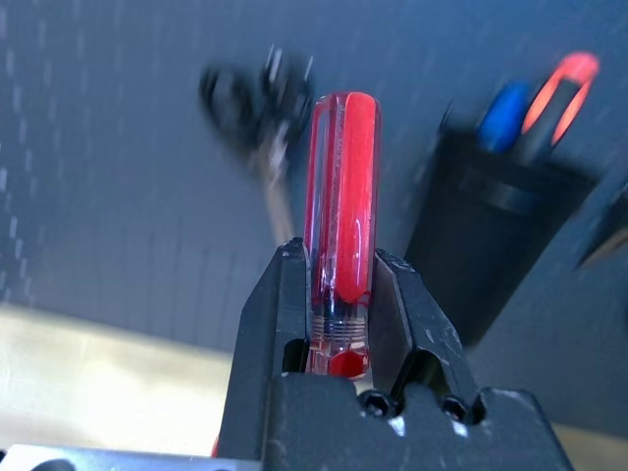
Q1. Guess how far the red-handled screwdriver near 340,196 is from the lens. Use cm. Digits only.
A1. 10.7

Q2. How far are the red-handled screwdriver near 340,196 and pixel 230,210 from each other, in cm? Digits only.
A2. 21.7

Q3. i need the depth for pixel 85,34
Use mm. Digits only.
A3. 240

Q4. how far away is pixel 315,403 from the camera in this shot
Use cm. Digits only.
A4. 6.1

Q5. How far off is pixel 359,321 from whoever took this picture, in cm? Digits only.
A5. 10.8

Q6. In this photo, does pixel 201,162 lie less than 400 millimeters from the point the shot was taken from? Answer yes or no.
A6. Yes.

